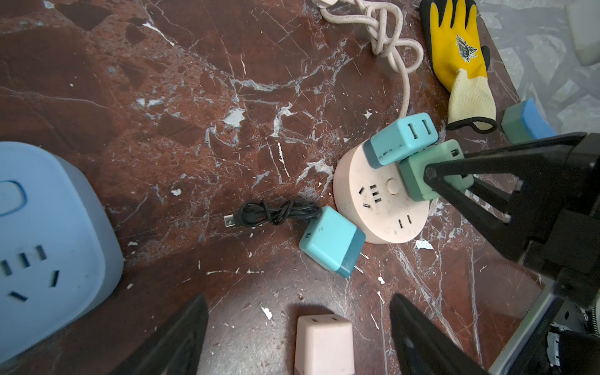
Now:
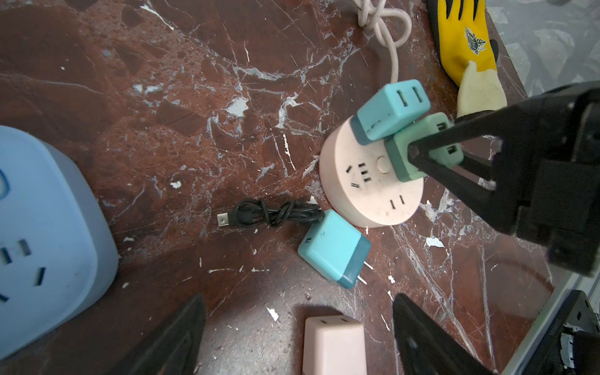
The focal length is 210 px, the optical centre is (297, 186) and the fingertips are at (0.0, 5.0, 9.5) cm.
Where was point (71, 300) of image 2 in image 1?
[82, 300]
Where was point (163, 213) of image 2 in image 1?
[165, 219]
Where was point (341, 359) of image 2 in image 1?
[329, 355]
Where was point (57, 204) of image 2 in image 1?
[69, 213]
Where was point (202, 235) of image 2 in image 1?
[201, 239]
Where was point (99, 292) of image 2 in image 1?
[106, 292]
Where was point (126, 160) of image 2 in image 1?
[130, 169]
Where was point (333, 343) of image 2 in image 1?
[323, 340]
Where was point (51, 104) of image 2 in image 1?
[61, 119]
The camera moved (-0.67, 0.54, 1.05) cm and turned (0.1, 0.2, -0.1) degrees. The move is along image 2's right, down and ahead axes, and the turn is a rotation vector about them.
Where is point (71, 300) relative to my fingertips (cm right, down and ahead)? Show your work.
Match in image 1: (82, 300)
Lens distortion: small
With the camera's turn undone = (82, 300) rotated by (-0.1, -0.2, 0.1) degrees = (80, 301)
Shift in x = 80 - 71 = 9 px, too small to triangulate
Estimated depth: about 9.7 cm
Right of the camera: about -10.5 cm
Down from the camera: about 5.0 cm
From the fingertips = (right, down, depth) - fingertips = (-10.5, 5.0, 9.7) - (0.0, 5.0, 9.5) = (-10.5, 0.0, 0.2) cm
Between the fingers? no
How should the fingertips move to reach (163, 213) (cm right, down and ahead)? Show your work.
Match in image 1: (165, 219)
Lens distortion: small
With the camera's turn undone = (165, 219) rotated by (-0.1, -0.2, 0.1) degrees = (164, 219)
Shift in y = 219 - 213 = 6 px, too small to triangulate
Estimated depth: about 14.4 cm
Right of the camera: about -9.2 cm
Down from the camera: about 1.7 cm
From the fingertips = (right, down, depth) - fingertips = (-9.2, 1.7, 14.4) - (0.0, 5.0, 9.5) = (-9.2, -3.3, 4.9) cm
Between the fingers? no
